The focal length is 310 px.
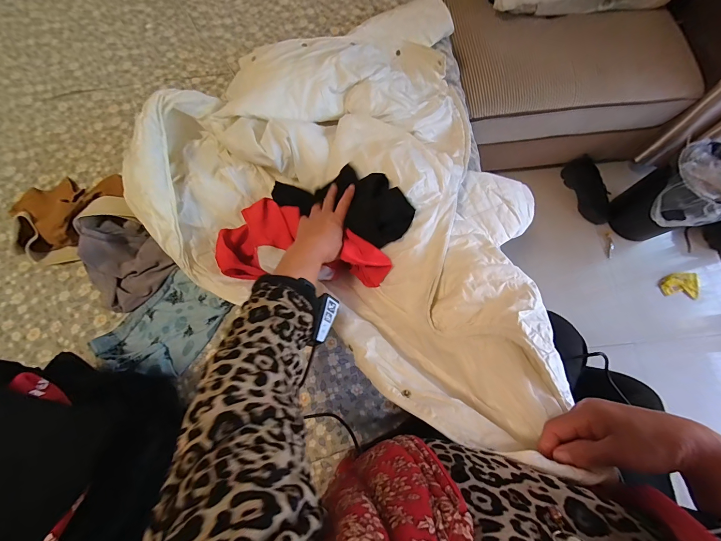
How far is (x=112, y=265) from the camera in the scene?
558 mm

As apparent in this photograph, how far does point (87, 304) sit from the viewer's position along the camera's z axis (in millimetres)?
555

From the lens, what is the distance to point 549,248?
4.043 ft

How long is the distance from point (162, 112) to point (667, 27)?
139.1 cm

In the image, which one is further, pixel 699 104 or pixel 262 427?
pixel 699 104

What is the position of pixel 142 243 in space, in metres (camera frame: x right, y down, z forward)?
(-0.406, -0.050, 0.571)

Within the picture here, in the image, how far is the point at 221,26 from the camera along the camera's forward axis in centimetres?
76.2

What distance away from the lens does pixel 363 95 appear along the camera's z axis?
0.596m

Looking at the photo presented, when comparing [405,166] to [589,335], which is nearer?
[405,166]

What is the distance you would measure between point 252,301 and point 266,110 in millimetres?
394

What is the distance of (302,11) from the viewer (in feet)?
2.515

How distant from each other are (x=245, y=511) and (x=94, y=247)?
0.579m

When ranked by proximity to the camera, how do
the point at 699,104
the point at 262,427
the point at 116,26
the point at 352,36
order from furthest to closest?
1. the point at 699,104
2. the point at 116,26
3. the point at 352,36
4. the point at 262,427

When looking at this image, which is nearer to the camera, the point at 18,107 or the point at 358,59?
the point at 358,59

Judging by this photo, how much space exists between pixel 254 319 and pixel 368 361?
15.8cm

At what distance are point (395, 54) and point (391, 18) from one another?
0.355ft

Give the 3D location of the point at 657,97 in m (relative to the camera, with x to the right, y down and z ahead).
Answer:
(0.912, -0.530, 0.941)

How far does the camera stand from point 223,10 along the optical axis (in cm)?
77.8

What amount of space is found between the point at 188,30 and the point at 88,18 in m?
0.262

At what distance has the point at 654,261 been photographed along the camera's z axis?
1205 mm

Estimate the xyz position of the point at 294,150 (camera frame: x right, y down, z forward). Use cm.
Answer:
(-11.9, -21.8, 55.5)

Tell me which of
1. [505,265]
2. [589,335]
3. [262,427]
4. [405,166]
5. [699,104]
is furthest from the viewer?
[589,335]

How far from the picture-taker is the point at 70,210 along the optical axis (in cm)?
54.7
